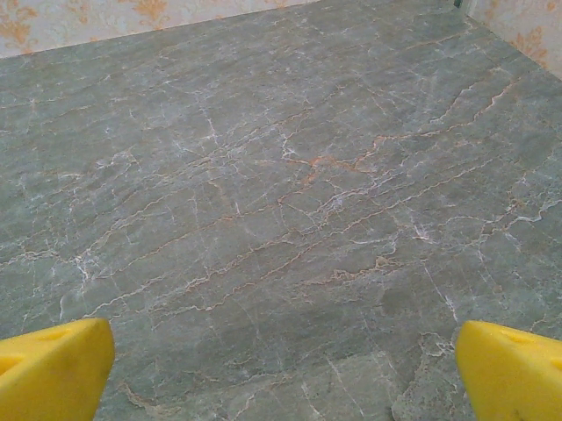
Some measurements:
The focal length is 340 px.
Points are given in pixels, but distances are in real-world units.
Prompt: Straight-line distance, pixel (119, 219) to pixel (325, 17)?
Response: 30.0 centimeters.

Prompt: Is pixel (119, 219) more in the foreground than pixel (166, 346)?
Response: No.

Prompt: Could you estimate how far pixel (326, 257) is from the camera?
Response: 18.1 centimeters.

